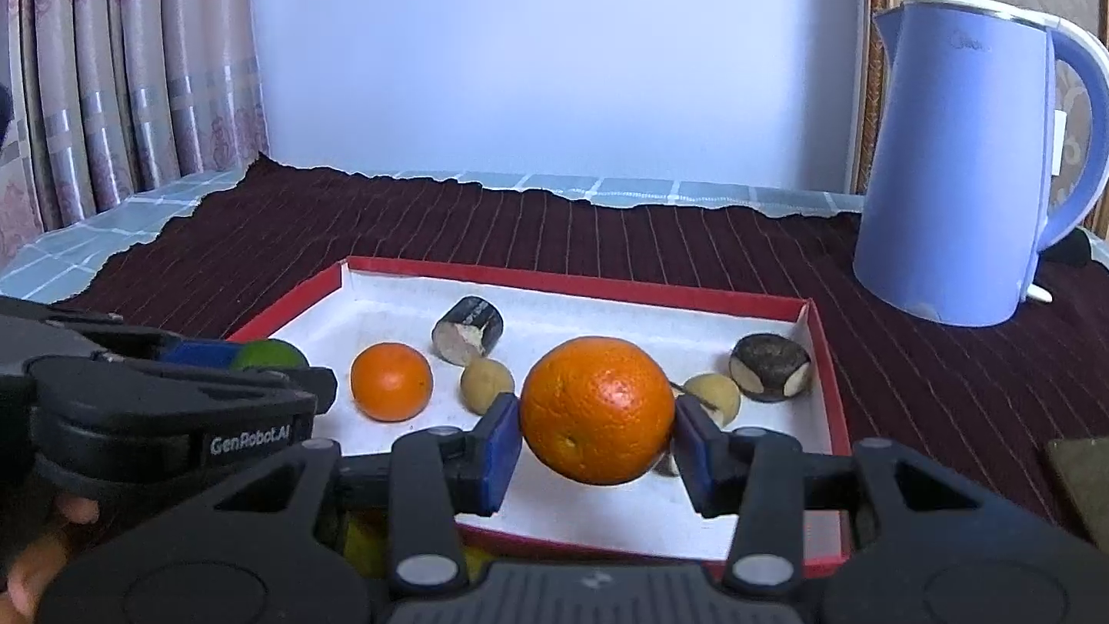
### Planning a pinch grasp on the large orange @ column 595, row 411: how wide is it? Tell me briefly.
To grasp the large orange @ column 595, row 411, the gripper must open about 37 millimeters.

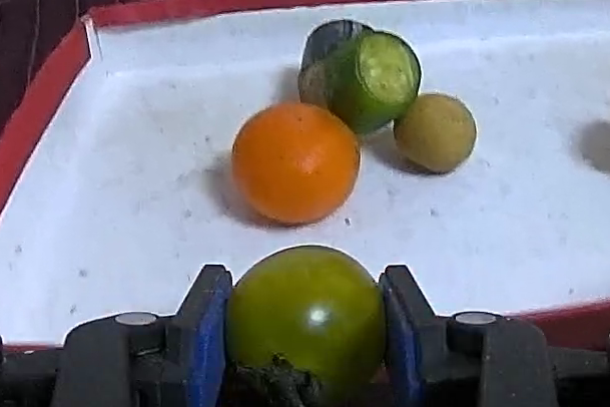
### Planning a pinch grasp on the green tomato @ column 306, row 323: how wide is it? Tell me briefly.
To grasp the green tomato @ column 306, row 323, the gripper must open about 31 millimeters.

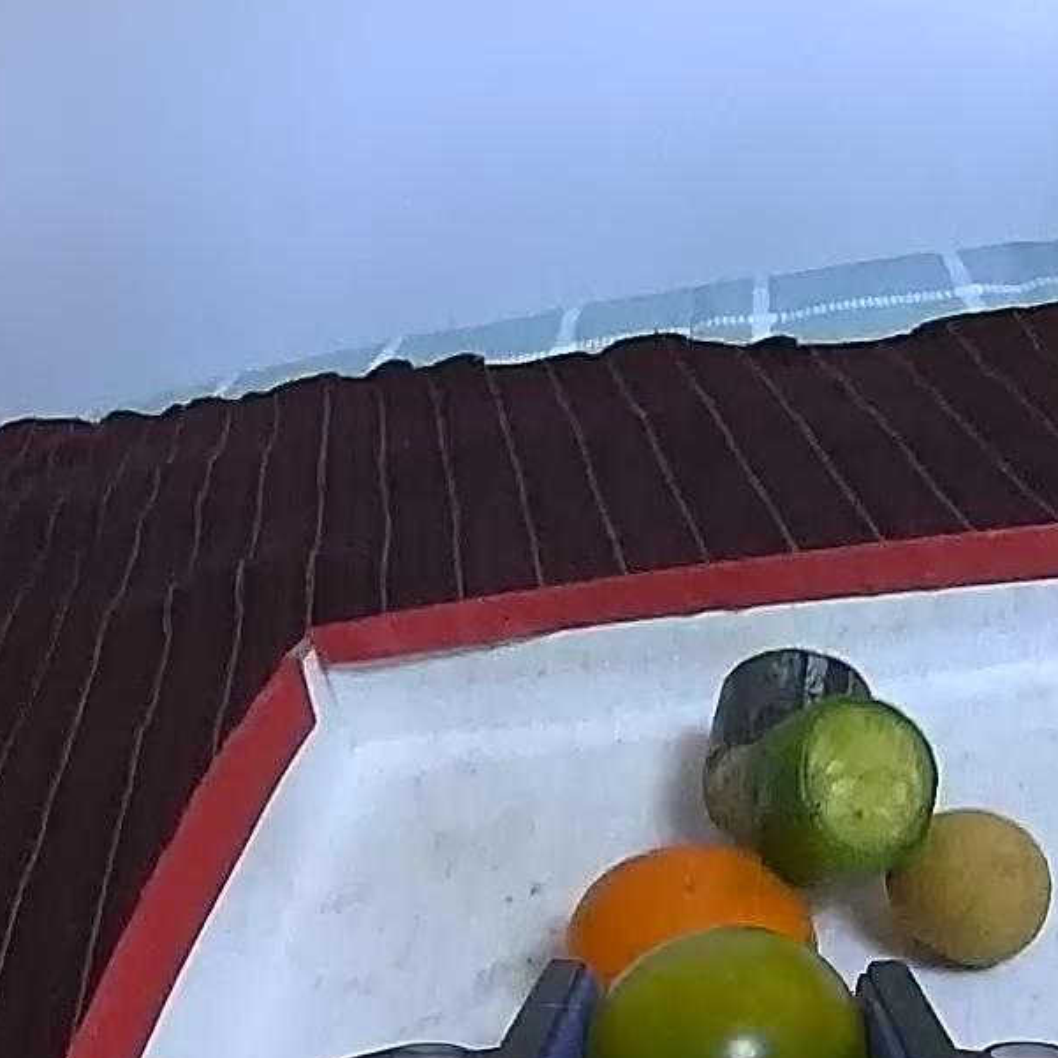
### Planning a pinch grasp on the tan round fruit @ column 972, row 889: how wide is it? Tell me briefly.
To grasp the tan round fruit @ column 972, row 889, the gripper must open about 29 millimeters.

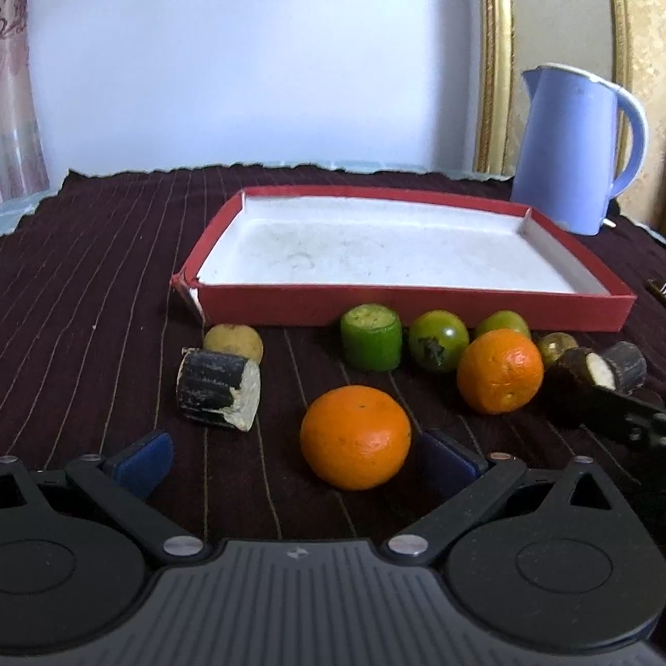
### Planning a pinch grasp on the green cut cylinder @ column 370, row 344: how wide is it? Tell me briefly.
To grasp the green cut cylinder @ column 370, row 344, the gripper must open about 32 millimeters.

